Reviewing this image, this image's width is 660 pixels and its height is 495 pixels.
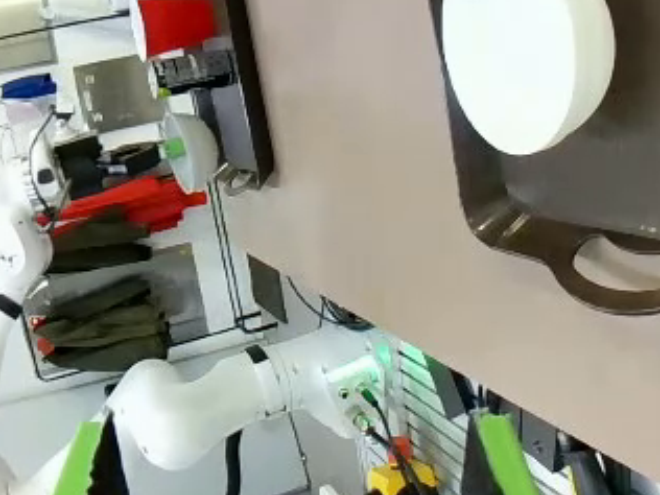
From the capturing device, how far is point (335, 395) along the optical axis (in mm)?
1130

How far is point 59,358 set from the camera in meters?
4.641

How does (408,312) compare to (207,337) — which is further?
(207,337)

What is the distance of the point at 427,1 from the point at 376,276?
0.305m

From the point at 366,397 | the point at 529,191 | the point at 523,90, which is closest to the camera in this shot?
the point at 523,90

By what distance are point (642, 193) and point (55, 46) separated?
13.613 feet

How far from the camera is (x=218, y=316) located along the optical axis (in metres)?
4.986

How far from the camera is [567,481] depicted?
0.751 metres

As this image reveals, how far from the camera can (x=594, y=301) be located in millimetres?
377

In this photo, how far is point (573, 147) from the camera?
41.9 cm

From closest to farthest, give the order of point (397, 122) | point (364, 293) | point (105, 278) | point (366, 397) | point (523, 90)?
point (523, 90)
point (397, 122)
point (364, 293)
point (366, 397)
point (105, 278)

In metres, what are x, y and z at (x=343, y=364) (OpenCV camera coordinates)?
(0.021, 0.175, 1.128)

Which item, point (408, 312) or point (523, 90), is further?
point (408, 312)

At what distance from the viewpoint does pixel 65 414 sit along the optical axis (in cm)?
464.2

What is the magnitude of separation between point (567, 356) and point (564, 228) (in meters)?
0.089

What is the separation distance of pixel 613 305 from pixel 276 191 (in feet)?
2.222

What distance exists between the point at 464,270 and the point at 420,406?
1.706ft

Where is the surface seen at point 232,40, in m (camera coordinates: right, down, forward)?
(-0.118, -0.254, 0.903)

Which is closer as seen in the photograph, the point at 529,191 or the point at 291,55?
the point at 529,191

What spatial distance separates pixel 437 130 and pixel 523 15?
0.736 feet

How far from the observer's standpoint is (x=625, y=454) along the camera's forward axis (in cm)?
43.6

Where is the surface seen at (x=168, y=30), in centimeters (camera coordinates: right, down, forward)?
(-23.2, -31.5, 105.1)

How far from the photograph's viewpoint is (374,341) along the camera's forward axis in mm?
1125
